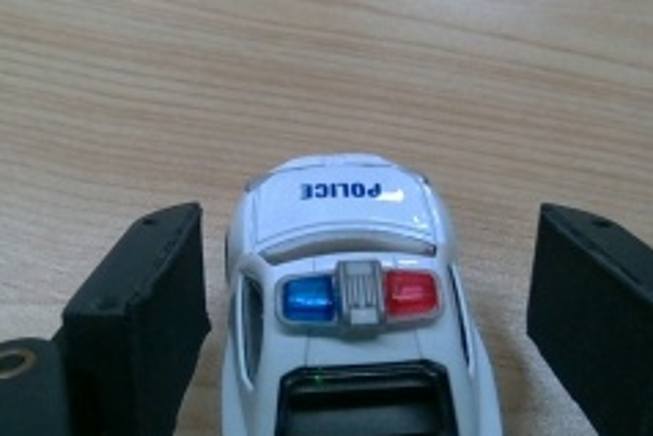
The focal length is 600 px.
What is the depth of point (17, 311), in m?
0.116
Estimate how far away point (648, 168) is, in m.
0.131
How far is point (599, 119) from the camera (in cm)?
13.8
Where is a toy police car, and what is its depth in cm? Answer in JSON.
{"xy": [363, 434], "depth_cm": 8.0}
